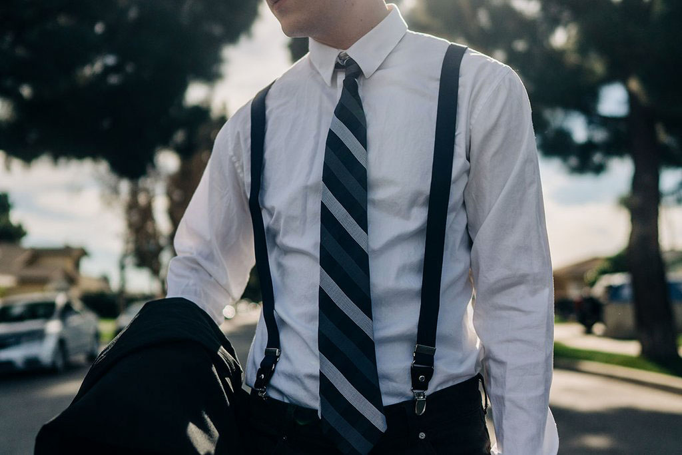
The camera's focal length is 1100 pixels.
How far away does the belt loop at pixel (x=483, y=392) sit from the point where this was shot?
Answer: The belt loop at pixel (x=483, y=392) sits about 159.4 cm away.
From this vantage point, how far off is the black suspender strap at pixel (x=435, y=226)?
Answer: Close to 150.6 cm.
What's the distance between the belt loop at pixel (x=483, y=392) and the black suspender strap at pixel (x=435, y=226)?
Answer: Looks like 26.7 cm.
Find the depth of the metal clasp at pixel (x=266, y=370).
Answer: 156.3 cm.
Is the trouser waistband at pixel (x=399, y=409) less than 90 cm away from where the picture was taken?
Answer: No.
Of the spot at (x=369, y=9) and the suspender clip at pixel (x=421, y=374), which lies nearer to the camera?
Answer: Looks like the suspender clip at pixel (x=421, y=374).
